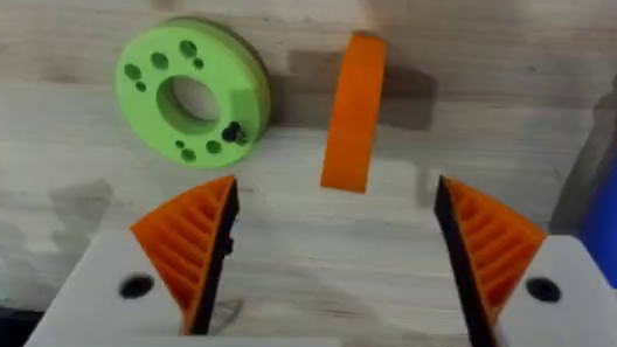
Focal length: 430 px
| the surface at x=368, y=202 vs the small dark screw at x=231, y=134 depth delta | 0.047 m |
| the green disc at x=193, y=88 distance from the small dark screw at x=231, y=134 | 0.045 m |
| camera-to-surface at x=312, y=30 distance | 0.238 m |
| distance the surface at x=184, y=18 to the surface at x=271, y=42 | 0.051 m |
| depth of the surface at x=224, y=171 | 0.302 m |
